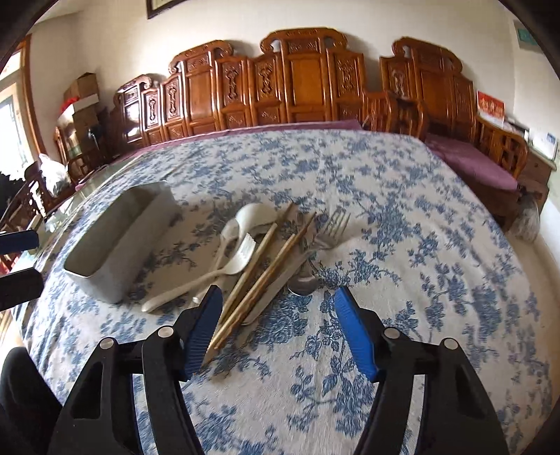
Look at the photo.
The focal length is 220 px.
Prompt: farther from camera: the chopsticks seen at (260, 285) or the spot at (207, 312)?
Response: chopsticks seen at (260, 285)

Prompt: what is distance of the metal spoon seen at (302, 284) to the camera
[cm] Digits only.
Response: 21.0

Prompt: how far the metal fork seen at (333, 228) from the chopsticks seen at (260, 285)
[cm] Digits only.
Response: 12.0

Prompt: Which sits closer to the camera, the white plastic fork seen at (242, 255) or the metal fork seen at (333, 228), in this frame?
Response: white plastic fork

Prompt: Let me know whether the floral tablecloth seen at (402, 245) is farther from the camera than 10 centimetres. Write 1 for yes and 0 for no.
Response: 1

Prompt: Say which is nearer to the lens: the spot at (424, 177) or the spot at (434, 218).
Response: spot at (434, 218)

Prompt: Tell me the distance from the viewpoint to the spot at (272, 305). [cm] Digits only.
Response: 19.6

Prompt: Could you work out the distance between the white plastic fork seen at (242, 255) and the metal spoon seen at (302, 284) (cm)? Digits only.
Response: 7.0

